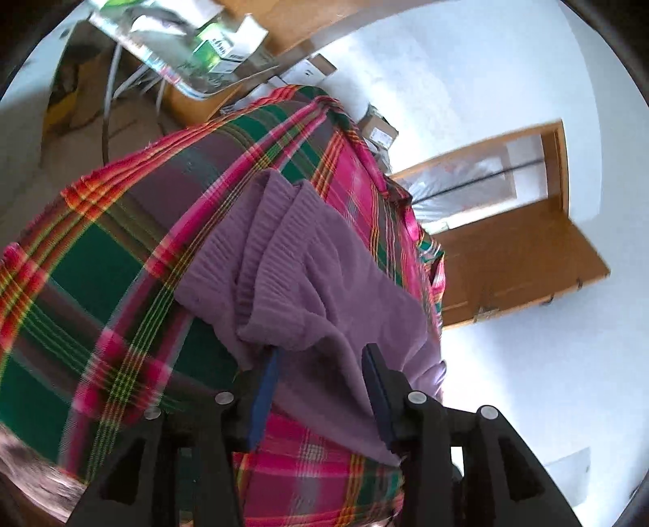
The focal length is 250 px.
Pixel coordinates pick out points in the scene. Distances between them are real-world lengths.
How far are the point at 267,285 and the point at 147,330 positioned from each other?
70mm

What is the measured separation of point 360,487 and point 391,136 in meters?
1.503

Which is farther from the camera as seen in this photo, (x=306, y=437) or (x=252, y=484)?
(x=306, y=437)

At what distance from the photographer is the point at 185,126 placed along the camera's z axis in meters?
0.846

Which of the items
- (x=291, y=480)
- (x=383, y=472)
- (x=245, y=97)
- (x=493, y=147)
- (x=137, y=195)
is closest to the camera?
(x=137, y=195)

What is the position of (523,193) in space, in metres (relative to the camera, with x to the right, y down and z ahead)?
(1.864, -0.833, 1.609)

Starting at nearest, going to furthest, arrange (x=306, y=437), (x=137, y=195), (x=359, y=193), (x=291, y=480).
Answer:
(x=137, y=195) < (x=291, y=480) < (x=306, y=437) < (x=359, y=193)

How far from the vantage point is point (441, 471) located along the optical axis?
0.045m

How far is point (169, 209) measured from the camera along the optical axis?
4.73 inches

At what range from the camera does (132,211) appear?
100 mm

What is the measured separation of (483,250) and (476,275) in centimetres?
27.0

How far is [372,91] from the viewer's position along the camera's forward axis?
1.095 meters

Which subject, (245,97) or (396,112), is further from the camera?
(396,112)

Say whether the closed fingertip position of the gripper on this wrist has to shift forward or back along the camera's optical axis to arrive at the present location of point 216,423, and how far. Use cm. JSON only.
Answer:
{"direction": "back", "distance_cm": 6.6}

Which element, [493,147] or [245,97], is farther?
[493,147]

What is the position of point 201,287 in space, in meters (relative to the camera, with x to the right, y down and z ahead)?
(-0.062, 0.001, 0.118)

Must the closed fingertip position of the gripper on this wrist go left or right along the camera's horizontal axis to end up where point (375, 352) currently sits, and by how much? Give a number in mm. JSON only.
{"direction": "right", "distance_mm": 25}

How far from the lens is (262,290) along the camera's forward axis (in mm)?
133

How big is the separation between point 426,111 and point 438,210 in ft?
3.312

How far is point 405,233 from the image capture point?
2.123 feet

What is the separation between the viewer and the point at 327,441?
176 mm

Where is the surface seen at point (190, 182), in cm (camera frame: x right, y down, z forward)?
(-8.5, -6.6, 13.6)

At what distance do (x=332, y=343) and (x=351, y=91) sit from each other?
151.2 cm

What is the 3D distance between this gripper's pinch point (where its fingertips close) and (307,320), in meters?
0.018

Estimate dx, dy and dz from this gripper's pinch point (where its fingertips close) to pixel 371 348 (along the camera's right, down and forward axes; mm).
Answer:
(24, -5, -18)

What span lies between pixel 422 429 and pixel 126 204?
0.163 m

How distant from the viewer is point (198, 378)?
0.365ft
